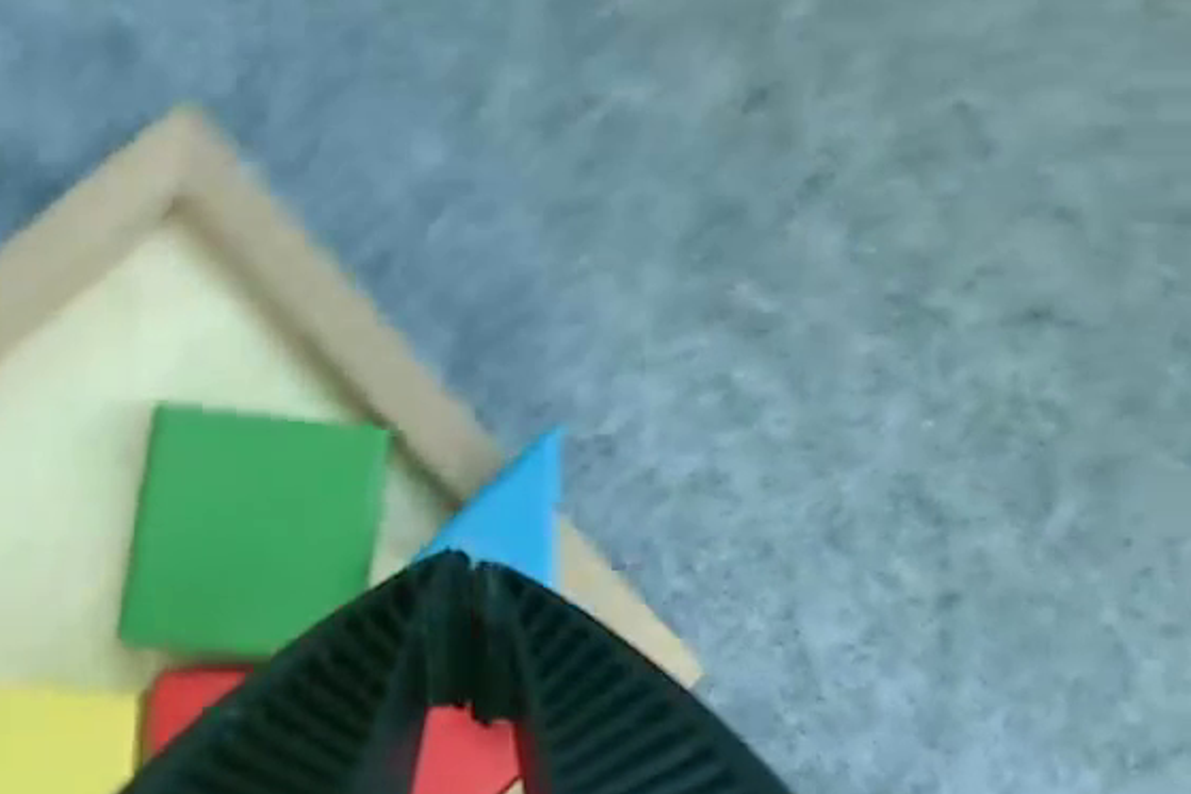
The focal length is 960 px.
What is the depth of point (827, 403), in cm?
16.9
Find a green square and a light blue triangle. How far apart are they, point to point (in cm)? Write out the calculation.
Green square: at (250, 524), depth ≈ 14.3 cm
Light blue triangle: at (510, 503), depth ≈ 14.0 cm
Offset in the image plane ≈ 3.9 cm
Depth offset = 14.3 − 14.0 = 0.3 cm
Distance = √(offset in the image plane² + depth offset²) = √(3.9² + 0.3²) = 3.9 cm
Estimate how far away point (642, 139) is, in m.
0.168
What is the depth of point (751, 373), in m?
0.167
